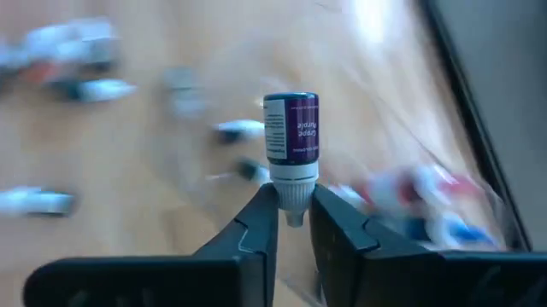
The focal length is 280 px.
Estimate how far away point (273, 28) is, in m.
0.30
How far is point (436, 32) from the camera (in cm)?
39.5
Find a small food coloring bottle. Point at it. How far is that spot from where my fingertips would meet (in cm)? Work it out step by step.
Where the fingertips would meet: pixel (299, 199), depth ~ 10.9 cm
Small food coloring bottle: pixel (291, 128), depth ~ 9.1 cm
Ahead = object depth - fingertip depth = 9.1 - 10.9 = -1.8 cm
Right of the fingertips ~ -0.4 cm
Down from the fingertips ~ -2.6 cm
Distance = sqrt(ahead**2 + right**2 + down**2) = sqrt((-1.8)**2 + (-0.4)**2 + (-2.6)**2) = 3.2 cm
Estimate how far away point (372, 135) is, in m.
0.33
